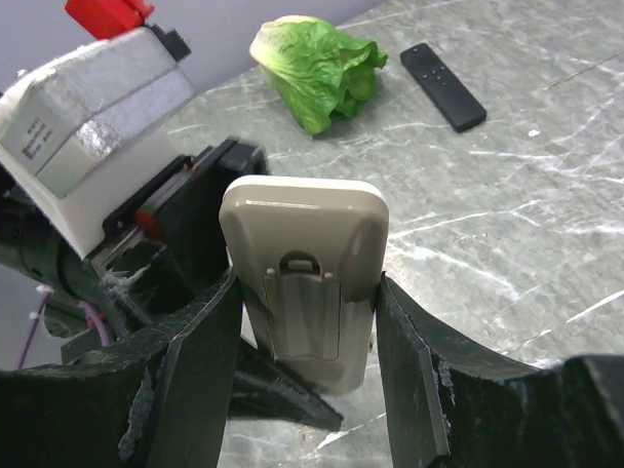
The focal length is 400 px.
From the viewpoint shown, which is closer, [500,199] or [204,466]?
[204,466]

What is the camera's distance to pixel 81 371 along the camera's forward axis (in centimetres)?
6.5

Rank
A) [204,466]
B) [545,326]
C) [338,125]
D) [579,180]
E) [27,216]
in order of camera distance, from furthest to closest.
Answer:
[338,125] > [579,180] > [545,326] > [27,216] > [204,466]

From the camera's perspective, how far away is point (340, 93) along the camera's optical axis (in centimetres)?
44.8

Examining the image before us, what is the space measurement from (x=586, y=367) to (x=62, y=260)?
0.202 m

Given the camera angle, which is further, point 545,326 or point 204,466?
point 545,326

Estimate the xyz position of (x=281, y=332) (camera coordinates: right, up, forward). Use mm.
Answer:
(-11, -37, 154)

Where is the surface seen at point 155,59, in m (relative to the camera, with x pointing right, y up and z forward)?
(-0.046, 0.052, 0.119)

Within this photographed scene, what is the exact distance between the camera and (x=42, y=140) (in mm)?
115

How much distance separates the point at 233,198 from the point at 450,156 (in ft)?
1.224

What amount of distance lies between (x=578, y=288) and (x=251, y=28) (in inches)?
21.19

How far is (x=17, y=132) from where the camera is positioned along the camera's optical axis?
0.379 ft

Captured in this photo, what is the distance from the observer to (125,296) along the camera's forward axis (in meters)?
0.133

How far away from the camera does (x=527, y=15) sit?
0.510 m

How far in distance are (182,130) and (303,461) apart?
452mm

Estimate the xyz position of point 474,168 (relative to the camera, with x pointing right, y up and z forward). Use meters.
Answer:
(0.172, 0.069, 0.420)

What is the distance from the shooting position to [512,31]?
0.503m

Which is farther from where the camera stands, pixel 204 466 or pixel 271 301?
pixel 271 301

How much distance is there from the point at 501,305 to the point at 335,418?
227 millimetres

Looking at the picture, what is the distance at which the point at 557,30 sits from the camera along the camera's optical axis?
48.4cm

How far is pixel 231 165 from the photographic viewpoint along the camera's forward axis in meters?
0.172

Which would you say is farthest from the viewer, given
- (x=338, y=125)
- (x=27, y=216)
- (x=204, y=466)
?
(x=338, y=125)

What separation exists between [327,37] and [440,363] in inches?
16.82
